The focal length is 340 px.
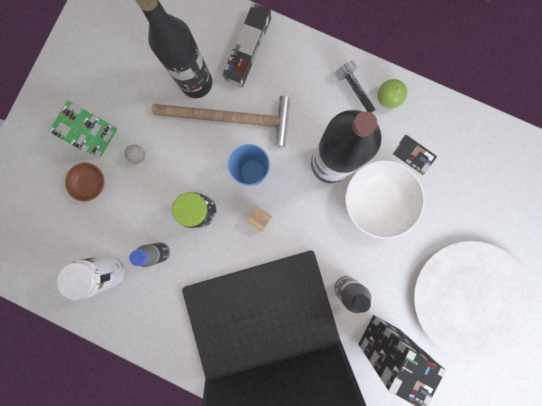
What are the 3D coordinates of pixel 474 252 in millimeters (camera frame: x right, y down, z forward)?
(436, 107, 721)

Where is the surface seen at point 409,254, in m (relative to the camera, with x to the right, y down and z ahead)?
(0.304, 0.112, 0.738)

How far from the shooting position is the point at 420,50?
5.362ft

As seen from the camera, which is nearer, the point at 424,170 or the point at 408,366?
the point at 408,366

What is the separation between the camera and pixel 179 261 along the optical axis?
2.461 ft

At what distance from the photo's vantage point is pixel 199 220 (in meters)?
0.652

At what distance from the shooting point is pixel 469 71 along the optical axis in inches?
63.86

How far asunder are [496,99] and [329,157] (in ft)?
4.979

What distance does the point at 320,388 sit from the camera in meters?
0.624

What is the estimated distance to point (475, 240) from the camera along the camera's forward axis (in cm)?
73.6

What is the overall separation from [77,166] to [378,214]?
67.5cm

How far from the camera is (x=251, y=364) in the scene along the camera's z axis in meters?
0.721

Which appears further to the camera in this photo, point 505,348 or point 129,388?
point 129,388

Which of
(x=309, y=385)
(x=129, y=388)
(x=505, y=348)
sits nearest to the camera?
(x=309, y=385)

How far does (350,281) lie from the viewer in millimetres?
675

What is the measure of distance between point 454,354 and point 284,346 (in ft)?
1.161

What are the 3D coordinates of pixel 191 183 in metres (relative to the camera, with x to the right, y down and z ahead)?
(-0.180, -0.044, 0.760)

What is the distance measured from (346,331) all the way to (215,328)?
11.21 inches

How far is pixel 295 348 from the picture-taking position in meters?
0.720

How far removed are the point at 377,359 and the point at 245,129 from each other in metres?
0.538

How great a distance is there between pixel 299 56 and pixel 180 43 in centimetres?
30.4

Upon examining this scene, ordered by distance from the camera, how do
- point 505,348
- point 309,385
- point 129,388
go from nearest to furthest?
point 309,385 → point 505,348 → point 129,388
